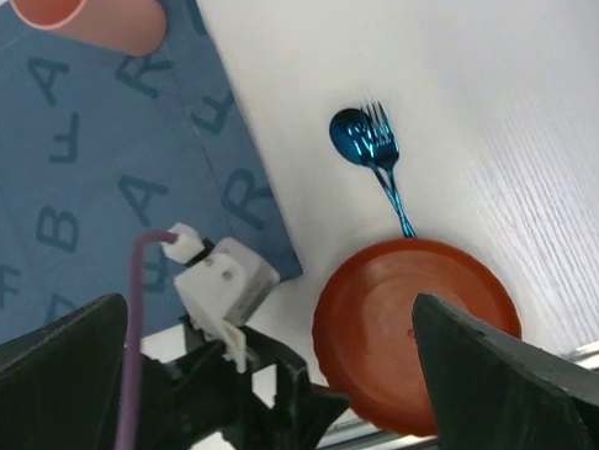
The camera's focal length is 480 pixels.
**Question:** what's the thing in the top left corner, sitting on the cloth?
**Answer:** it's a pinkish-orange cup.

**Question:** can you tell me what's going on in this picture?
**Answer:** a robot arm with a gripper is seen from above a white table, along with a reddish-brown plate, a shiny blue fork and spoon, and a pinkish cup on a blue cloth with letters on it.

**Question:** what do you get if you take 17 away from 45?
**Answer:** 45 minus 17 is 28.

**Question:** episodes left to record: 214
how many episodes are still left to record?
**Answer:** 214 episodes

**Question:** The spot at pixel column 134, row 232 is how far from the camera?
**Answer:** 50.6 cm.

**Question:** Could you figure out which of the spot at pixel column 335, row 11 and the spot at pixel column 582, row 401 is farther away?
**Answer:** The spot at pixel column 335, row 11.

**Question:** Would the plate at column 374, row 326 be more than 20 cm from the camera in this shot? (Y/N)
**Answer:** Y.

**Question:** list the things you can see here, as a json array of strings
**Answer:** ["pinkish cup", "blue cloth with letters", "blue spoon", "blue fork", "reddish-brown plate", "black and white robot arm", "purple cable", "dark gripper fingers", "white table"]

